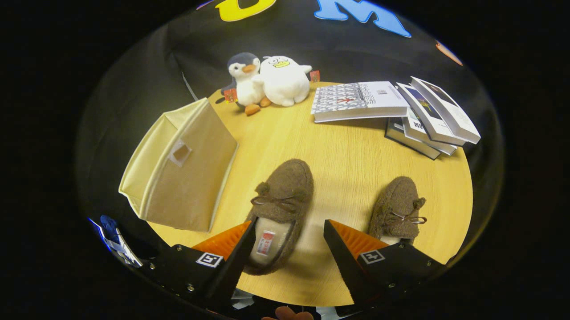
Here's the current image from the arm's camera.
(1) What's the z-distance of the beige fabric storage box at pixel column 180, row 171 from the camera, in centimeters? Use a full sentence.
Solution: The beige fabric storage box at pixel column 180, row 171 has a depth from the camera of 18.6 cm.
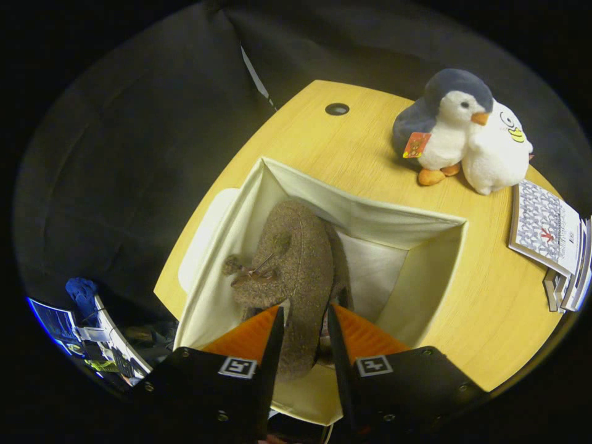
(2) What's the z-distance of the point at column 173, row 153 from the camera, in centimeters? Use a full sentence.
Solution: The point at column 173, row 153 has a depth from the camera of 57.6 cm.
